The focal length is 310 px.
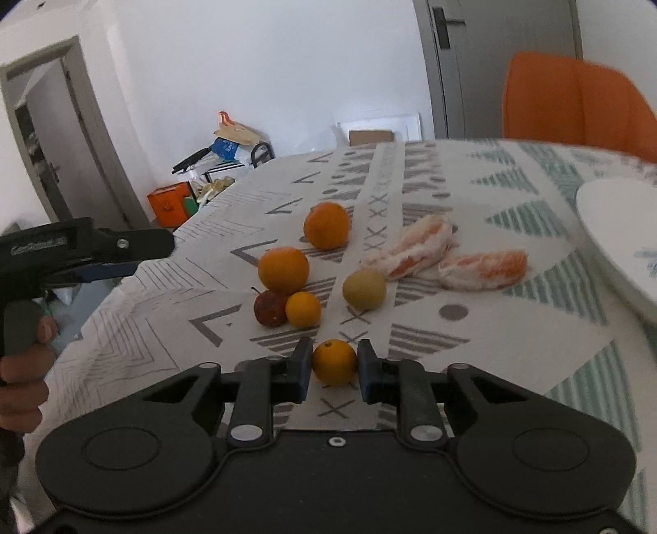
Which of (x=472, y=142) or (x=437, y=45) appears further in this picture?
(x=437, y=45)

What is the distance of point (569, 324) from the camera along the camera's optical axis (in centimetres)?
15.0

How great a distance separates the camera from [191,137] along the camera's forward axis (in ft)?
6.287

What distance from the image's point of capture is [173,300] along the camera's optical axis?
26.2 centimetres

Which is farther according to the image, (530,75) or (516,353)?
(530,75)

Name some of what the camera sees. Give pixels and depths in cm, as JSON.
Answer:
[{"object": "patterned tablecloth", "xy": [513, 329], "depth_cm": 16.3}, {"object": "green fruit", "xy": [364, 289], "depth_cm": 19.6}, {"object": "small orange", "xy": [334, 362], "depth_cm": 12.0}, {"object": "red fruit", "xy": [269, 308], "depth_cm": 20.5}]

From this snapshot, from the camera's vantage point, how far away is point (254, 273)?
0.869 feet

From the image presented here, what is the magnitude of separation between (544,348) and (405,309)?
9.4cm

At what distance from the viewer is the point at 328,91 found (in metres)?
1.517

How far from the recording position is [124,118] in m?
1.870

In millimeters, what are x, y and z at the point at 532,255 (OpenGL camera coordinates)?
(151, 12, -203)

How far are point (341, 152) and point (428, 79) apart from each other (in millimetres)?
1240

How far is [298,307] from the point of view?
0.649 ft

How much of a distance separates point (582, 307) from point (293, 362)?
187 mm

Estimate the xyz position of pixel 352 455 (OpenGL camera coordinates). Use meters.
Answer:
(0.003, -0.035, -0.051)

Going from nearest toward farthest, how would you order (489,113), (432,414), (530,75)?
(432,414)
(530,75)
(489,113)

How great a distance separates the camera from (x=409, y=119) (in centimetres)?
148.8

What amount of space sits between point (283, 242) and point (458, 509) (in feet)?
0.904
